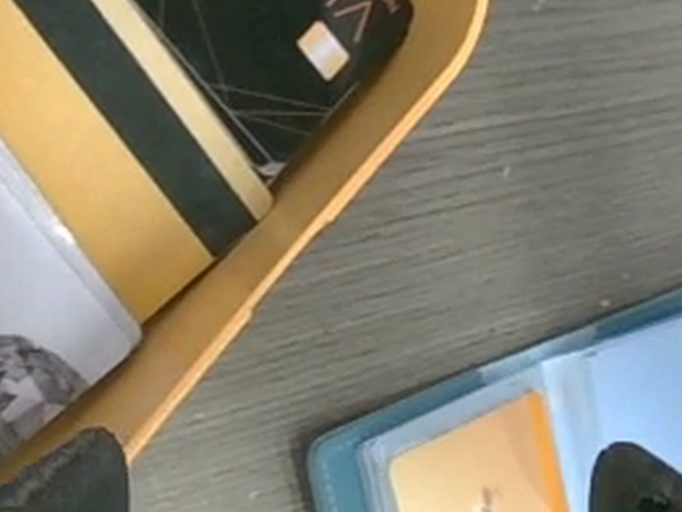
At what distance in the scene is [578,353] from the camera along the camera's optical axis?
30.3 cm

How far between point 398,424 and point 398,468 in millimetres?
11

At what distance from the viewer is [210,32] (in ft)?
0.777

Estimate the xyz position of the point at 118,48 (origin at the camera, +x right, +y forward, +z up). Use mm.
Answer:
(-44, 228, 41)

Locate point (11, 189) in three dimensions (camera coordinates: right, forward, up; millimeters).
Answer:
(-62, 216, 12)

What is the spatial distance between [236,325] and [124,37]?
0.063 meters

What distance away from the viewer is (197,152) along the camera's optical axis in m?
0.236

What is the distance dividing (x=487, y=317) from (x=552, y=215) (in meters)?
0.036

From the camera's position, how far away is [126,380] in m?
0.223

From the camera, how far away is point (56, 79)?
22.3 centimetres

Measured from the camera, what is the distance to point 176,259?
235mm

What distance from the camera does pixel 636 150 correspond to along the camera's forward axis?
330 mm

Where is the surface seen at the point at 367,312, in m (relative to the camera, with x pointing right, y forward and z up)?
(0.007, 0.279, -0.014)

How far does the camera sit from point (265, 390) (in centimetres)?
26.4

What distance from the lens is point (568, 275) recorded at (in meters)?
0.315
